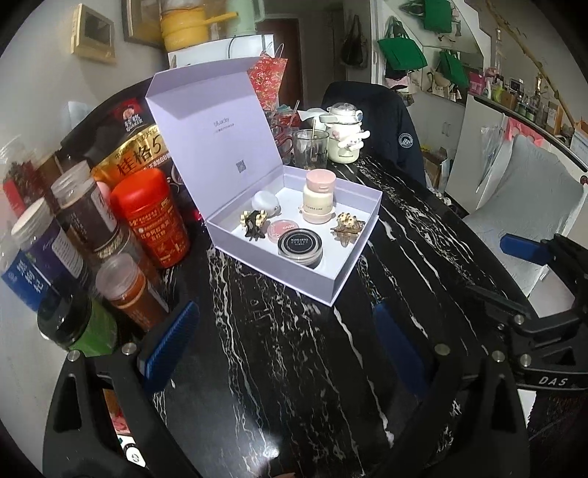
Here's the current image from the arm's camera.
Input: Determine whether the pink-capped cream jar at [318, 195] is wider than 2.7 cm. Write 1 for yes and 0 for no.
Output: 1
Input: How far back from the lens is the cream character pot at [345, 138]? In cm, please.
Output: I'd estimate 52.7 cm.
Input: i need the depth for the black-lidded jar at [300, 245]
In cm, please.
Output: The black-lidded jar at [300, 245] sits about 33.2 cm away.
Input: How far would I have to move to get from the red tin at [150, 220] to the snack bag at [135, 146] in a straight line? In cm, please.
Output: About 13.8 cm apart.
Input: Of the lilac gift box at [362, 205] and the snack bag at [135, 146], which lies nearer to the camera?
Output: It looks like the snack bag is nearer.
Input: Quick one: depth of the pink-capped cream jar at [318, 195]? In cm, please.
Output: 37.0 cm.
